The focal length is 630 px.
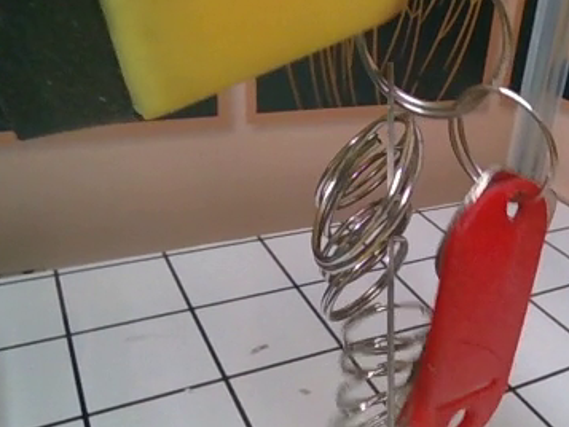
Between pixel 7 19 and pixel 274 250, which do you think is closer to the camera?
pixel 7 19

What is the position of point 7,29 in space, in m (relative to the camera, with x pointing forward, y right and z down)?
(0.093, -0.037, -0.025)

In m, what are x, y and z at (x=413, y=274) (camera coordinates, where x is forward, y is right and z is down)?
(0.623, 0.131, 0.062)

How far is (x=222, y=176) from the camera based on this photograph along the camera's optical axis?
0.725 metres

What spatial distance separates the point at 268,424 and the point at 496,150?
576 millimetres

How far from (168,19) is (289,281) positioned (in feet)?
1.768

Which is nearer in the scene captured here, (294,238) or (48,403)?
(48,403)

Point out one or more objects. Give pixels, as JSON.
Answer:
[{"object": "keyring", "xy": [453, 26]}, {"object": "red key", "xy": [478, 298]}]

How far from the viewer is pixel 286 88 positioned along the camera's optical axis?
28.31 inches

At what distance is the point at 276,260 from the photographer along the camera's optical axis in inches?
25.47

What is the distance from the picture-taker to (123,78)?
8.6 cm

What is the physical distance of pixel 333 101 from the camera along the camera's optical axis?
745mm

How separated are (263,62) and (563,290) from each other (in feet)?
1.946

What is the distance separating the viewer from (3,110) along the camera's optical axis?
0.347 feet

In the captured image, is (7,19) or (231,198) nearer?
(7,19)

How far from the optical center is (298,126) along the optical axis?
2.427ft

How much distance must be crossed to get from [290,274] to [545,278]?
0.860 feet

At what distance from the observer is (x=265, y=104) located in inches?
28.19
